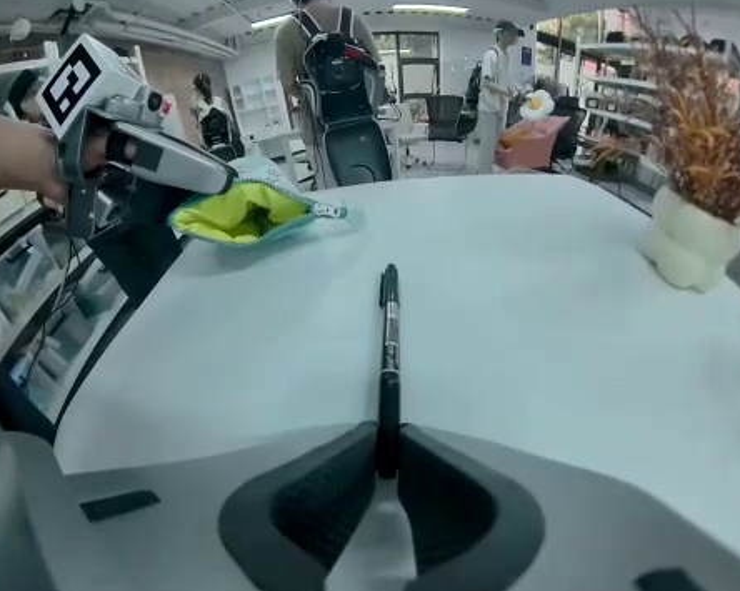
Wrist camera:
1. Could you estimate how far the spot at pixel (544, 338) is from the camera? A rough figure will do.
About 0.14 m from the camera.
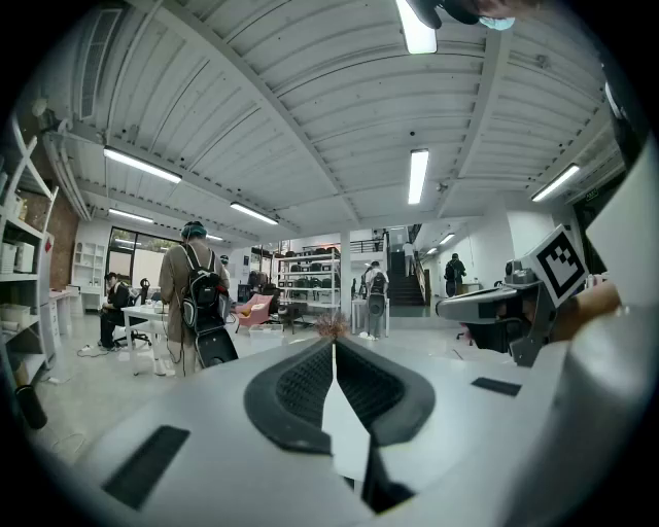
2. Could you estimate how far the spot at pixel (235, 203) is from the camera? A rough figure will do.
About 2.39 m from the camera.
